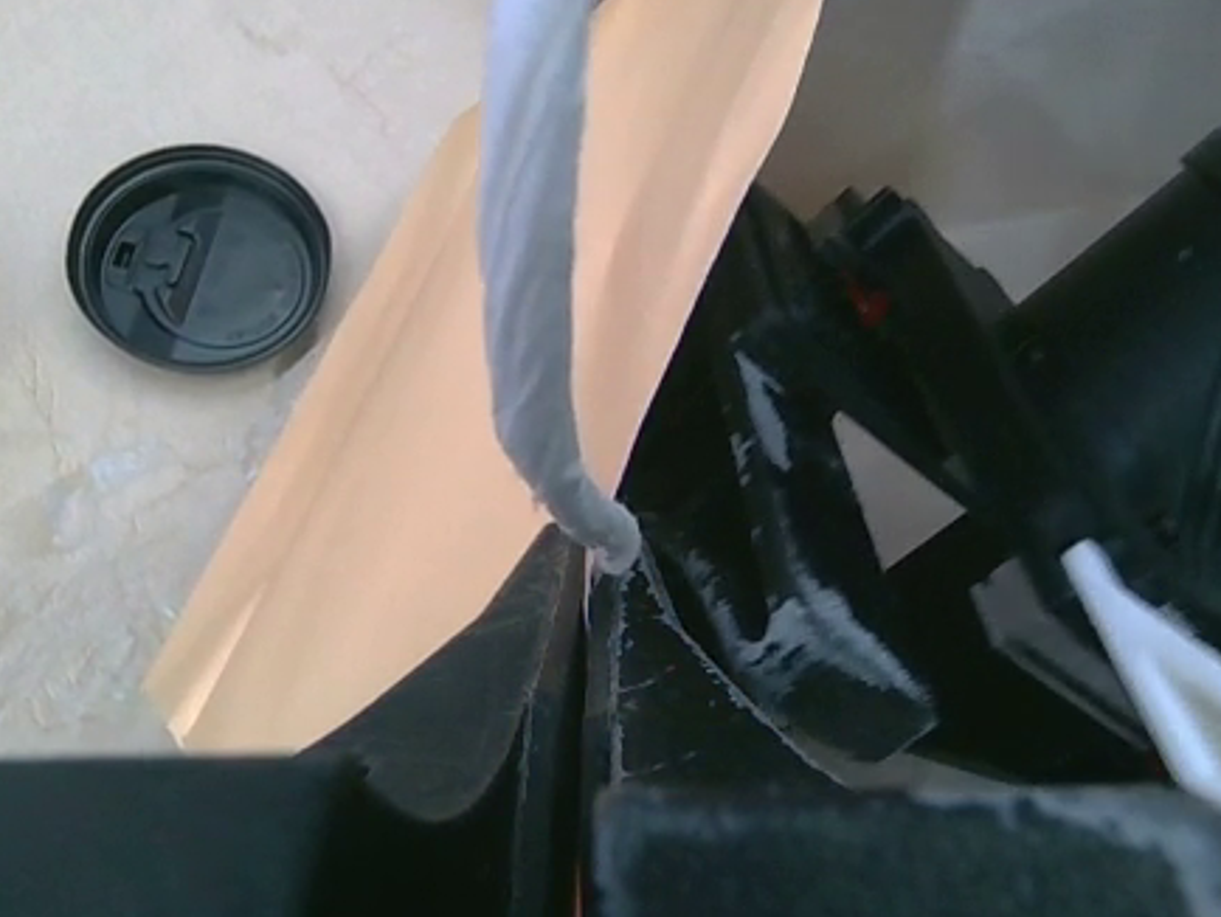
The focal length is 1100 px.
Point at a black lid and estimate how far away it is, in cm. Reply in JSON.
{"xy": [198, 240], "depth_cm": 41.9}
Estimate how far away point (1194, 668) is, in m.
0.103
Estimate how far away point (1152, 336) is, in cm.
13.7
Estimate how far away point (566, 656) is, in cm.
9.9
